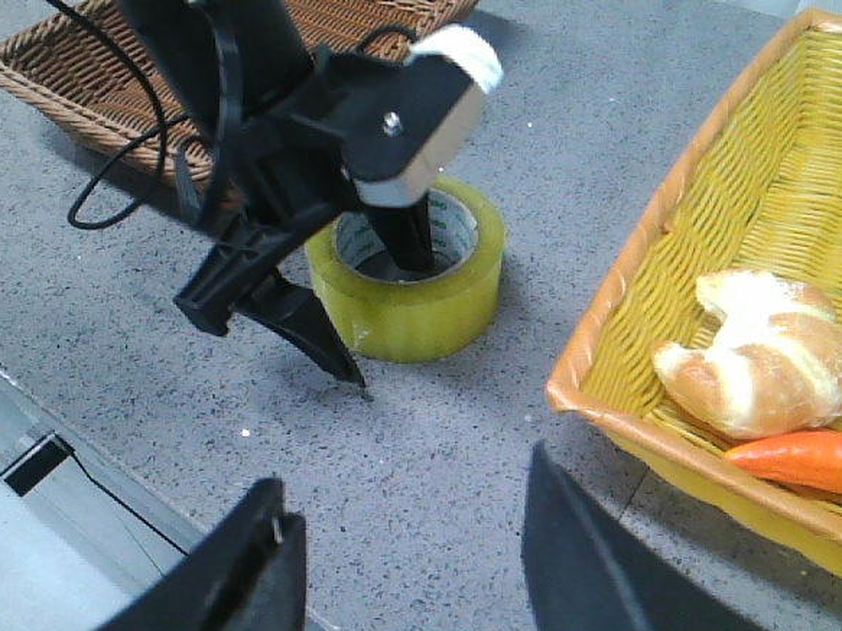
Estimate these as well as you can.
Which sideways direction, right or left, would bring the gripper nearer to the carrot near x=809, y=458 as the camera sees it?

right

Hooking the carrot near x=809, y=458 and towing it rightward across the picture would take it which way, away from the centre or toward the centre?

away from the centre

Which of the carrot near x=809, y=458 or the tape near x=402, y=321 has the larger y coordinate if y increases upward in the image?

the tape

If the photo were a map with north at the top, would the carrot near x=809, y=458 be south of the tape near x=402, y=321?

yes

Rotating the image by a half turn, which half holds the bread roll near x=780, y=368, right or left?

left

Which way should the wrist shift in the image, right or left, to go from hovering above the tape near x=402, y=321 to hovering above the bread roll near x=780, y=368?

right

